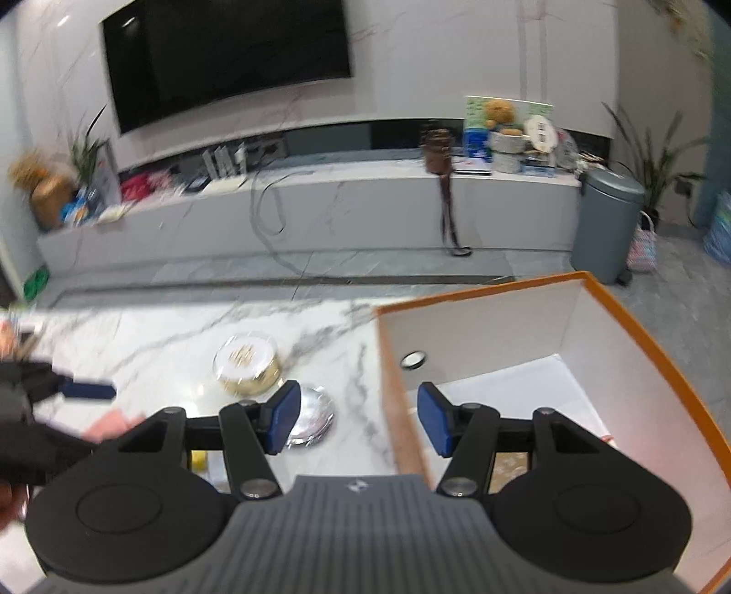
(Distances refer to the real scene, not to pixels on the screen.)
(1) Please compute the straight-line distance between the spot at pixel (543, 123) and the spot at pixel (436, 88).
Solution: around 18.7 inches
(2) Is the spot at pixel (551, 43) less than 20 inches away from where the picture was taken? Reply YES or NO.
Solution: NO
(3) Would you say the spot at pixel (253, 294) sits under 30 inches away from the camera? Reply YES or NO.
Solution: NO
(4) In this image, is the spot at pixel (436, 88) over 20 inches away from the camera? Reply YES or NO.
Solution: YES
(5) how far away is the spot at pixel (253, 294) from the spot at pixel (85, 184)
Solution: around 52.7 inches
